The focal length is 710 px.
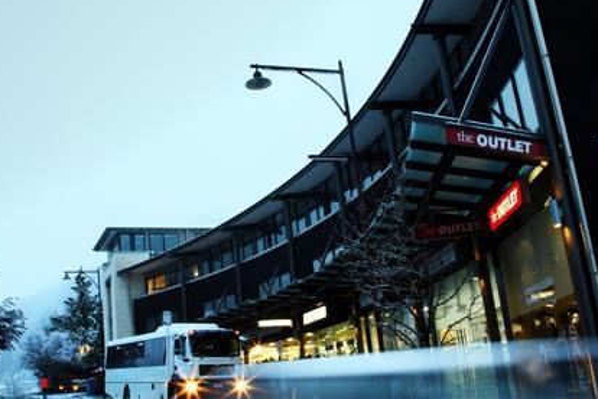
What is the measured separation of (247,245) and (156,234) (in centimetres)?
2202

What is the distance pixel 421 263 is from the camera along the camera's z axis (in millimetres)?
17738

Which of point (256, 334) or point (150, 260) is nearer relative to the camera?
point (256, 334)

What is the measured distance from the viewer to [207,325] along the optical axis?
26.9 metres

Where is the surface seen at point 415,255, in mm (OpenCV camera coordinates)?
(2804, 1342, 16961)

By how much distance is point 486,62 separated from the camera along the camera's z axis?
13.9 meters

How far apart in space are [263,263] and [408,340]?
70.3 feet

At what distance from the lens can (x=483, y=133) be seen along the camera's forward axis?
11.7m

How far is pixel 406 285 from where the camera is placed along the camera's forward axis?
16.6m

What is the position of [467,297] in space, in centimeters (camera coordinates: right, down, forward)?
(487, 283, 2035)

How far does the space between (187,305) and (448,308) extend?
89.4 feet

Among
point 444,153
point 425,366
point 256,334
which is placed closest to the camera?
point 425,366

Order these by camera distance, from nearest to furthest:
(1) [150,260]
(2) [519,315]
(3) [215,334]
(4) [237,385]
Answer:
(2) [519,315] → (4) [237,385] → (3) [215,334] → (1) [150,260]

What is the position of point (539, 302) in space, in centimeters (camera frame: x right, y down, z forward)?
(528, 227, 1540)

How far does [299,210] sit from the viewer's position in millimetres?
34688

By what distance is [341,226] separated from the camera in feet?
90.1

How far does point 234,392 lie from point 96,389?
28460 millimetres

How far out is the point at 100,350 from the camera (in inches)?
2721

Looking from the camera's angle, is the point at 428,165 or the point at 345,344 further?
the point at 345,344

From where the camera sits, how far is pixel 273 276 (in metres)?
35.2

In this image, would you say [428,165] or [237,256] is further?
[237,256]

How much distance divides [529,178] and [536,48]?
11.2 feet

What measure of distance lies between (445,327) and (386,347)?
5.08 m
